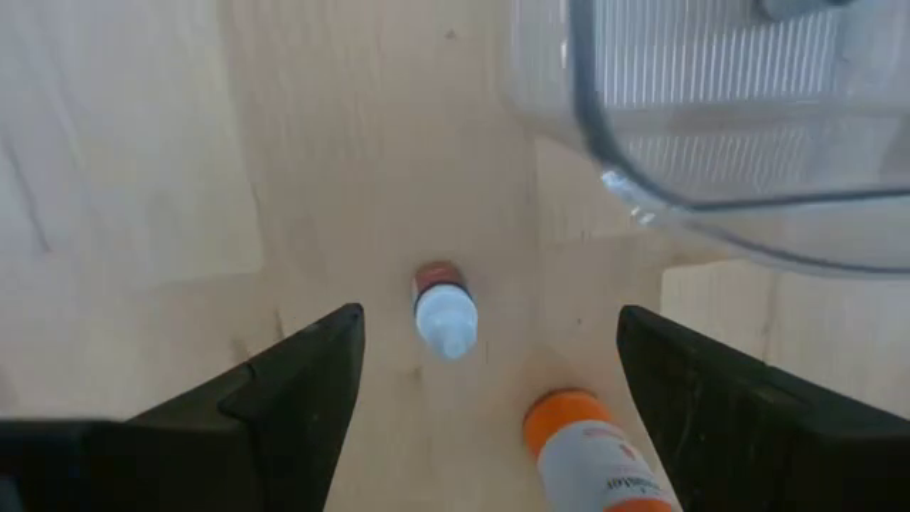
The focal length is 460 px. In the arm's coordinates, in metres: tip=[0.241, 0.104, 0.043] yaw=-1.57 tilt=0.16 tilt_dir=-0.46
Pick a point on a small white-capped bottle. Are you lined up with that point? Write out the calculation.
Small white-capped bottle: at (444, 313)
Spot straight below the gripper: (474, 276)
Error right in the picture ≈ -0.012 m
Error up in the picture ≈ -0.002 m
Picture right, in the arm's axes = (cos(yaw), sin(yaw)) = (cos(-1.57), sin(-1.57)) = (0.001, -1.000)
Picture up, in the arm's axes = (-sin(yaw), cos(yaw)) = (1.000, 0.001)
Move = error right × picture right + error up × picture up = -0.012 × (0.001, -1.000) + (-0.002) × (1.000, 0.001) = (-0.002, 0.012) m
Target = tip + move = (0.241, 0.104) + (-0.002, 0.012) = (0.239, 0.116) m
Length of the move = √((-0.002)² + 0.012²) = 0.012 m
Lined up (within 0.02 m)? 0.012 < 0.02, so yes
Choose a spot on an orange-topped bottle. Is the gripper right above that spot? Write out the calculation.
Orange-topped bottle: at (586, 437)
Spot straight below the gripper: (474, 276)
Error right in the picture ≈ 0.035 m
Error up in the picture ≈ -0.050 m
Picture right, in the arm's axes = (cos(yaw), sin(yaw)) = (cos(-1.57), sin(-1.57)) = (0.001, -1.000)
Picture up, in the arm's axes = (-sin(yaw), cos(yaw)) = (1.000, 0.001)
Move = error right × picture right + error up × picture up = 0.035 × (0.001, -1.000) + (-0.050) × (1.000, 0.001) = (-0.050, -0.035) m
Target = tip + move = (0.241, 0.104) + (-0.050, -0.035) = (0.191, 0.069) m
Length of the move = √((-0.050)² + (-0.035)²) = 0.061 m
Lined up (within 0.02 m)? 0.061 ≥ 0.02, so no
